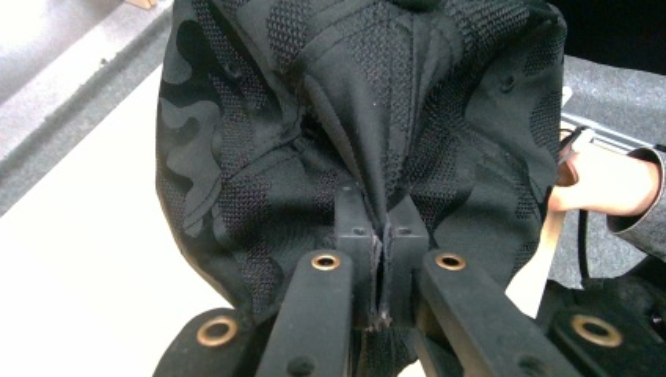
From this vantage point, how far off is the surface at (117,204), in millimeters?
Roughly 430 millimeters.
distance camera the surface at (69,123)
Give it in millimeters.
1228 millimeters from the camera.
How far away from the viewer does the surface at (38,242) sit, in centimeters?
About 41.2 centimeters.
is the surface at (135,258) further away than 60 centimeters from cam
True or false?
false
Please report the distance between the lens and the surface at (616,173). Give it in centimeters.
That's 30.7 centimeters.
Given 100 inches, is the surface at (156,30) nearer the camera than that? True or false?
true
